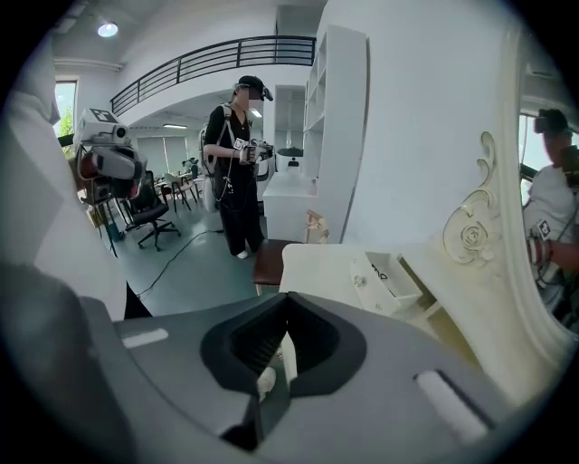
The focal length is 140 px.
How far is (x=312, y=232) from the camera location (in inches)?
39.82

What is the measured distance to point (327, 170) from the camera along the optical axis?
0.832 metres

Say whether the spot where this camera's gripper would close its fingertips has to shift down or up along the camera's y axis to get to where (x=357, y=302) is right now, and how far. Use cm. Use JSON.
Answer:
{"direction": "down", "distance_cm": 11.7}

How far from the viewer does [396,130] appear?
17.55 inches

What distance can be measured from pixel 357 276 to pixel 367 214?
59.7cm

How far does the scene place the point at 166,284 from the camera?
1087 mm

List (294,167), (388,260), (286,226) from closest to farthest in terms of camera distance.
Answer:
(388,260)
(286,226)
(294,167)

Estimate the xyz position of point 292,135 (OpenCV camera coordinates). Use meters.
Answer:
(0.119, -3.592, 4.638)

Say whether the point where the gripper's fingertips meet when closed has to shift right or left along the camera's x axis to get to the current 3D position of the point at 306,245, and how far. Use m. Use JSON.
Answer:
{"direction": "right", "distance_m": 0.064}

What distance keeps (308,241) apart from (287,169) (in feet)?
4.946

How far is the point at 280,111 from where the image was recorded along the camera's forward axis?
11.031 feet

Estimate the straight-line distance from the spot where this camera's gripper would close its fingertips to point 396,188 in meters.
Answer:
0.674

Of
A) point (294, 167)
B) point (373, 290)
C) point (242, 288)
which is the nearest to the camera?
point (373, 290)

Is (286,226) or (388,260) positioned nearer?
(388,260)

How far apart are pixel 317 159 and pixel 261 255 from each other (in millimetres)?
1218

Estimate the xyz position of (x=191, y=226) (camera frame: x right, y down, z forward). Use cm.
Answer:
(-165.8, -5.8, 202.7)

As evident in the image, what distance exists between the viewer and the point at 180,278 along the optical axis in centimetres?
117.8

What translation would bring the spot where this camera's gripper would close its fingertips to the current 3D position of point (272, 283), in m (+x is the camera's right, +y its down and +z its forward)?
(-0.092, 0.262, 0.665)

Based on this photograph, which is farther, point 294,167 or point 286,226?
point 294,167

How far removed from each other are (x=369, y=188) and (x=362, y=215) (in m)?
0.180

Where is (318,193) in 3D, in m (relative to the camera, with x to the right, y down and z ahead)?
(0.202, -0.248, 0.914)

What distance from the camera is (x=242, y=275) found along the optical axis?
51.89 inches

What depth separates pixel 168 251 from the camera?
1.483 m

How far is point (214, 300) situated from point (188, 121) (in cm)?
574.1

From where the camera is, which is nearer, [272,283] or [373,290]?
[373,290]

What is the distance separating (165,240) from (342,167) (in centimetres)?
245.5

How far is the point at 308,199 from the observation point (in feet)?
3.075
